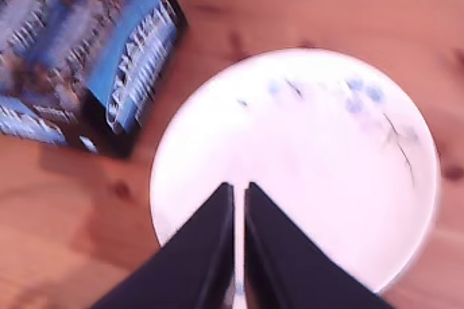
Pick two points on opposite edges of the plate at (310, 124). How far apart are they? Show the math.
True size ≈ 19.3 cm
Edges: (150, 206), (434, 151)
Size in the image = √((434 − 150)² + (206 − 151)²) = 289 px
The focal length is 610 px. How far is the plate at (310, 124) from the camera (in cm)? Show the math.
Depth = focal length × true size ÷ size in the image = 610 × 19.3 ÷ 289 = 40.7 cm
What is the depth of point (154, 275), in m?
0.091
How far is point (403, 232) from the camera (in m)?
0.376
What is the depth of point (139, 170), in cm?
48.2
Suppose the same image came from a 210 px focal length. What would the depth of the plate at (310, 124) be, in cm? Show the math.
Depth = focal length × true size ÷ size in the image = 210 × 19.3 ÷ 289 = 14.0 cm
